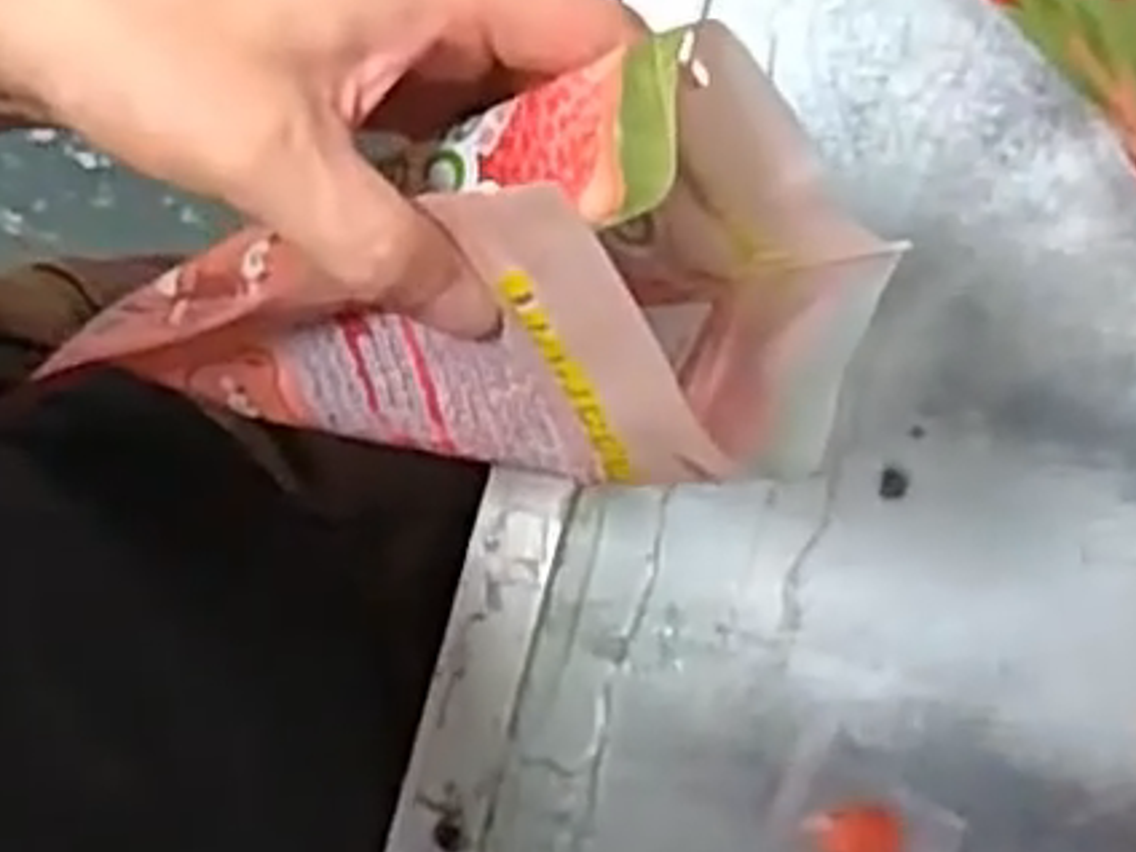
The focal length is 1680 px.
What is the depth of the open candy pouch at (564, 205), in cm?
36.0
